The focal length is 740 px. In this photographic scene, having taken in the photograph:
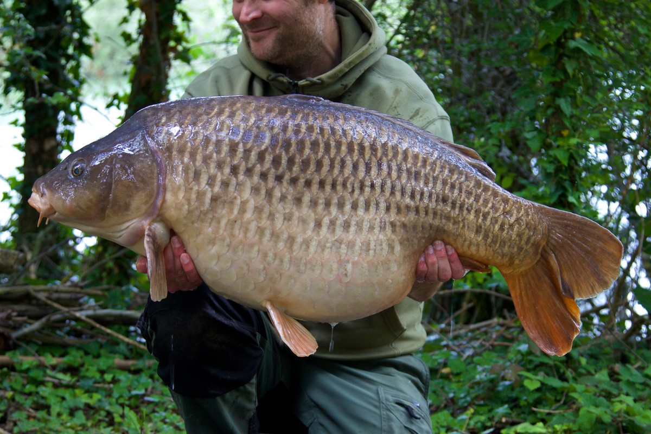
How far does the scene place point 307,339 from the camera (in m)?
1.42

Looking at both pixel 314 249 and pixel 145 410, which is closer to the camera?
pixel 314 249

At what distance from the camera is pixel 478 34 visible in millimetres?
3393

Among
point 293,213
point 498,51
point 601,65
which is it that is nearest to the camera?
point 293,213

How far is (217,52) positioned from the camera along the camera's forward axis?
6.21 metres

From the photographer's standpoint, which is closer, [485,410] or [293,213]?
[293,213]

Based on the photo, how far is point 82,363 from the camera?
108 inches

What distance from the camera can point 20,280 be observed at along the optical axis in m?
3.12

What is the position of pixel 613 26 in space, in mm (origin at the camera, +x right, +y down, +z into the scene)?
(1117, -738, 2855)

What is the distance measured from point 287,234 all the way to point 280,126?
21 centimetres

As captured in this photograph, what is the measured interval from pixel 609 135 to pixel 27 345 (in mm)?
2267

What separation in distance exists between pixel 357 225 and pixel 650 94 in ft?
5.14

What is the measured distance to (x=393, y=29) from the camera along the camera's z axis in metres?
3.59

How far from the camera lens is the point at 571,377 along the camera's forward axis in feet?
7.97

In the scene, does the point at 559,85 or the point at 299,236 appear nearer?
the point at 299,236

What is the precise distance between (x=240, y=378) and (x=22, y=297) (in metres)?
1.57

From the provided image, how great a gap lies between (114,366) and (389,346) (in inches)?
51.8

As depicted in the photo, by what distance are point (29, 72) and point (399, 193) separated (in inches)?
98.2

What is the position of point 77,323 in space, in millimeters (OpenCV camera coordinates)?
(-1016, 434, 3012)

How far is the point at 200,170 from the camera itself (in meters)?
1.36

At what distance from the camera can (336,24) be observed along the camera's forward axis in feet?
6.71

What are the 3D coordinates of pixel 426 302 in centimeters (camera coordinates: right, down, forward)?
(50, 42, 363)

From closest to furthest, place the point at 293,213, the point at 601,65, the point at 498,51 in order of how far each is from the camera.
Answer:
the point at 293,213 < the point at 601,65 < the point at 498,51
